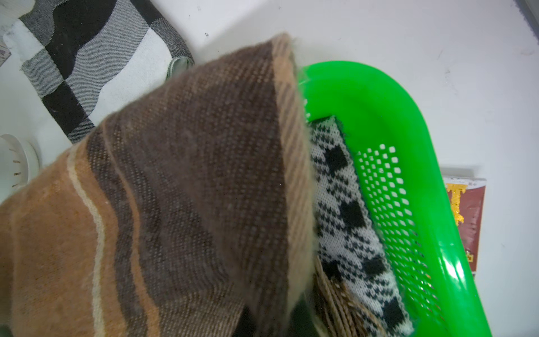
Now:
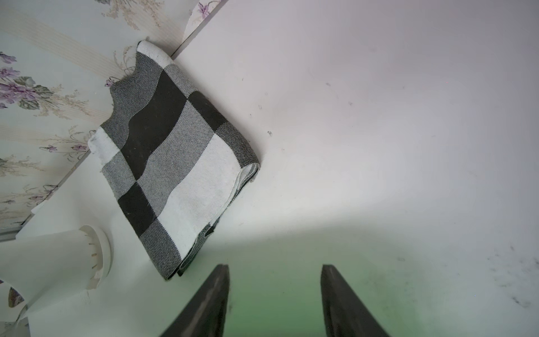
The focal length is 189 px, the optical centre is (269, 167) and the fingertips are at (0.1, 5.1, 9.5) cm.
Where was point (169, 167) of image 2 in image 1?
[101, 63]
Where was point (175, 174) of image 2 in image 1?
[107, 70]
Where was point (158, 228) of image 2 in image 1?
[89, 126]
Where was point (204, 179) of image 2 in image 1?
[138, 75]
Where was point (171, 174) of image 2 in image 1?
[103, 70]
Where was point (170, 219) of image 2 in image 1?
[102, 116]
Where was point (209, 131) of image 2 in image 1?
[144, 25]
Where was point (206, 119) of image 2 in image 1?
[141, 12]
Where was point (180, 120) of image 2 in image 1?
[114, 14]
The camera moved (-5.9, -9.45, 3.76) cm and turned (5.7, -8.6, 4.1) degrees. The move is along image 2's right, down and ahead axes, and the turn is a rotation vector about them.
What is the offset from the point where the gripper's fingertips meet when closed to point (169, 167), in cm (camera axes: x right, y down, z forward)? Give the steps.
In image 1: (101, 63)
Lens distortion: small, but non-square pixels can throw off triangulation
Depth by eye ≈ 28.3 cm
Right of the camera = (x − centre x) × depth / focal length = (169 − 269) × 28.3 / 189 = -15.0 cm
Down from the camera = (y − centre y) × depth / focal length = (167 − 167) × 28.3 / 189 = 0.0 cm
From the fingertips = (right, down, depth) − fingertips = (-15.0, 0.0, 28.3) − (0.1, 5.1, 9.5) = (-15.1, -5.1, 18.8) cm
If I closed now, would that point be between the fingertips? no
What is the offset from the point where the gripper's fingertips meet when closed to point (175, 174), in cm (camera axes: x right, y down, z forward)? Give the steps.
In image 1: (107, 70)
Lens distortion: small, but non-square pixels can throw off triangulation
Depth by eye ≈ 27.9 cm
Right of the camera ≈ -14.0 cm
Down from the camera ≈ 0.9 cm
From the fingertips = (right, down, depth) − fingertips = (-14.0, 0.9, 27.9) − (0.1, 5.1, 9.5) = (-14.1, -4.2, 18.4) cm
If I closed now, would that point be between the fingertips? no
